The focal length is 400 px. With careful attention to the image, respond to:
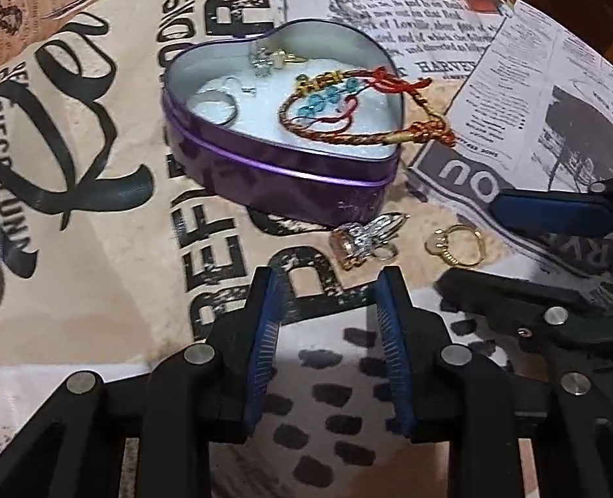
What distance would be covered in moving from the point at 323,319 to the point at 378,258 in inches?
1.31

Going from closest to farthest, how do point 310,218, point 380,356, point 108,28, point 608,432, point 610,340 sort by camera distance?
point 608,432, point 610,340, point 380,356, point 310,218, point 108,28

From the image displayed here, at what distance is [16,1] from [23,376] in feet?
1.295

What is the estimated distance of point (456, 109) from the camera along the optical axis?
0.639ft

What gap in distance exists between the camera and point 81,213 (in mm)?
148

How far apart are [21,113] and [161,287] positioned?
125 mm

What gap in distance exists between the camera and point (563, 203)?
13.5cm

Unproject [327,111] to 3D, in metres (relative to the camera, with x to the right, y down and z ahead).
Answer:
(0.008, -0.053, 0.148)

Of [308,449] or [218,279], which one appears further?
[218,279]

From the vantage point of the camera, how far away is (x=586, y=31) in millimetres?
1339

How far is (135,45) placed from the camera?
0.193 meters

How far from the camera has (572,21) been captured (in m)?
1.393

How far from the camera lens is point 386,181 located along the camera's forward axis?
0.432 ft

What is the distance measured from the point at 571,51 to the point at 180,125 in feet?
0.998

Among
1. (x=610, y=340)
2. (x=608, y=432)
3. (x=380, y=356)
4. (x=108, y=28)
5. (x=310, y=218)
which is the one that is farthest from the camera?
(x=108, y=28)

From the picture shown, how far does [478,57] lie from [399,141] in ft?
0.501

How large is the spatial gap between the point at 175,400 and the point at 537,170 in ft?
0.625

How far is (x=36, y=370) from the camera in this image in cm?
11.3

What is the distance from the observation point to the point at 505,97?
0.203 metres

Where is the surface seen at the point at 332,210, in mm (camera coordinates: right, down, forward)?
(9, -14, 142)

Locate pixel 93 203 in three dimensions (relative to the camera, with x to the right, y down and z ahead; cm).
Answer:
(-8.9, -1.6, 15.0)

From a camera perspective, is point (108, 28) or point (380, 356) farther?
point (108, 28)

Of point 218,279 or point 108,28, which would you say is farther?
point 108,28
